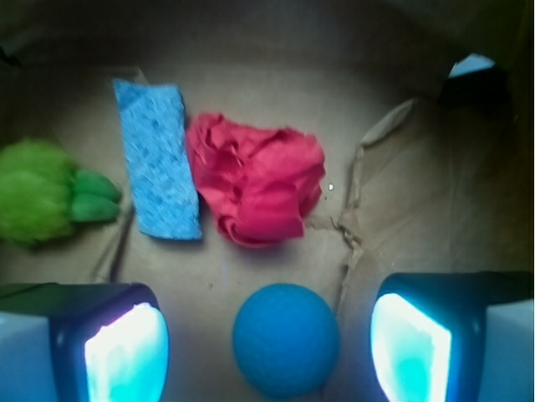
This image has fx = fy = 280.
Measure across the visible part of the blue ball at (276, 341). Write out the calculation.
Actual span ≈ 3.7 cm
Endpoints: (233, 341), (338, 341)
Span in the image = 338 − 233 = 105 px
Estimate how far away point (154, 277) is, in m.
0.125
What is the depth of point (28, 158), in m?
0.102
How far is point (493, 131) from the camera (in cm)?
11.5
